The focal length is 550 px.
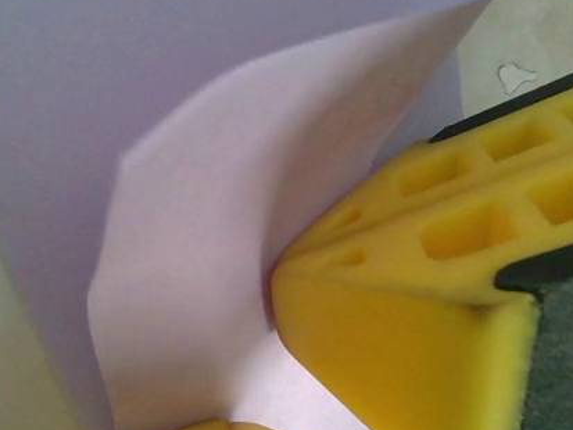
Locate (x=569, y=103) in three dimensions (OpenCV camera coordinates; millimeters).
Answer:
(40, -16, 84)

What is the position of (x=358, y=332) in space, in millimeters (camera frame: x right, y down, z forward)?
(9, 15, 70)

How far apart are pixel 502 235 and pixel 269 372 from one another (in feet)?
0.160

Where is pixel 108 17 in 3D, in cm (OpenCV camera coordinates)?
(-2.3, -2.6, 7.1)

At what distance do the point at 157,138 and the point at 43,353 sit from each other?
0.034 meters

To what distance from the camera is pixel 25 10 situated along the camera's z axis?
0.212ft

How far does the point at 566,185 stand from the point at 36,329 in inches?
2.70

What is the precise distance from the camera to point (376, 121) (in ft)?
0.343

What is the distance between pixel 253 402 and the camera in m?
0.095

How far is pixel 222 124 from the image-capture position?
8.5cm

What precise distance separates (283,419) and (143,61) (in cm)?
6.8

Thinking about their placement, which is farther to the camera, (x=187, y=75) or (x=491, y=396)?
(x=187, y=75)

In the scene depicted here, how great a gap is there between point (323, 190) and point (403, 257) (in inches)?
1.23

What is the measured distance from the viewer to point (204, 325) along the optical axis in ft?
0.284

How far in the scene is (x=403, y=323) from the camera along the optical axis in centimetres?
6.3

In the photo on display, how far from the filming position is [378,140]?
0.105 m

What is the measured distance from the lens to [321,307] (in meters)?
0.076

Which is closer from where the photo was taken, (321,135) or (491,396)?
(491,396)

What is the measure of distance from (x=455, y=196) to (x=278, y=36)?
1.50 inches

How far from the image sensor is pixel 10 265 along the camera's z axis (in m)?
0.066

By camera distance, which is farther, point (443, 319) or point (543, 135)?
point (543, 135)
